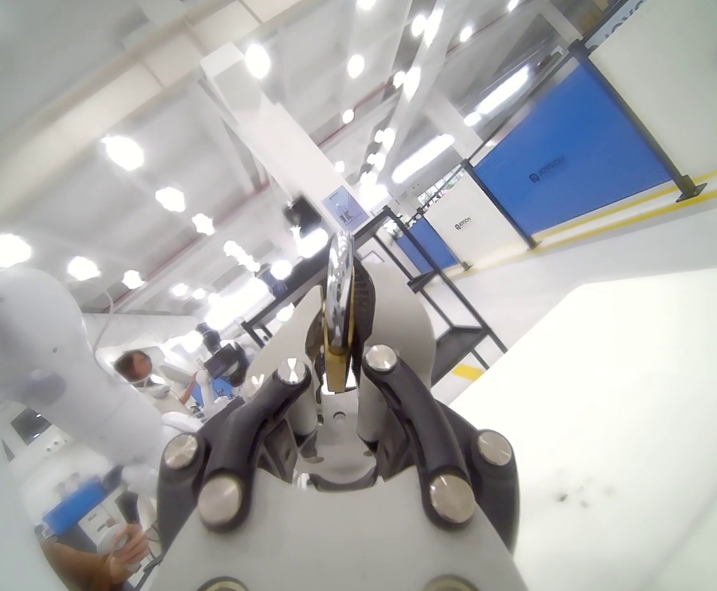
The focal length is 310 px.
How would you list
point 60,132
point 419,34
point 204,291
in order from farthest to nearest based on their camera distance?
point 204,291 > point 419,34 > point 60,132

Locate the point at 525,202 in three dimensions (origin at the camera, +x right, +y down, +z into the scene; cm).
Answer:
(142.5, -79.6, 259.6)

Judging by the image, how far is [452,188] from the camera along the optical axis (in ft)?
10.373

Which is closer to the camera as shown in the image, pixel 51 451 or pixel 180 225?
pixel 51 451

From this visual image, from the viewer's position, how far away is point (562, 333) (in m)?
0.557

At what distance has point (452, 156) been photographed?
18.213 feet

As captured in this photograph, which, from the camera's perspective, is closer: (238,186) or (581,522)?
(581,522)

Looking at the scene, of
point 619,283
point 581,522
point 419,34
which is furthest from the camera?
point 419,34

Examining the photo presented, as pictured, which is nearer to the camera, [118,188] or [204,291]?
[118,188]

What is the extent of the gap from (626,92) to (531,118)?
58.0cm

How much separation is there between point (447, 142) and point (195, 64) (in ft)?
13.862

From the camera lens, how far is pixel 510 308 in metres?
2.290

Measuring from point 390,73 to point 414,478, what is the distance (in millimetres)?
6441

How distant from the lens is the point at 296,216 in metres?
4.373

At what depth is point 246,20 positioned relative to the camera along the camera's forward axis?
3187 millimetres

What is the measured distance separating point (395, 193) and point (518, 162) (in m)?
3.666

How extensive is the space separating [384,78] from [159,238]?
4757mm

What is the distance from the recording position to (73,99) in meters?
2.990

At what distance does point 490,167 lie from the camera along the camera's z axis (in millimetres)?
2643

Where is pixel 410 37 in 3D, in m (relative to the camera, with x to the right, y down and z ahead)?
(0.852, -4.162, 4.720)

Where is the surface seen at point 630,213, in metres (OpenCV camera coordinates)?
(1.826, -0.554, 1.996)

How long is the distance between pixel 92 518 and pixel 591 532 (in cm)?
370.9

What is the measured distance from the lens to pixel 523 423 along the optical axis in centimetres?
45.3
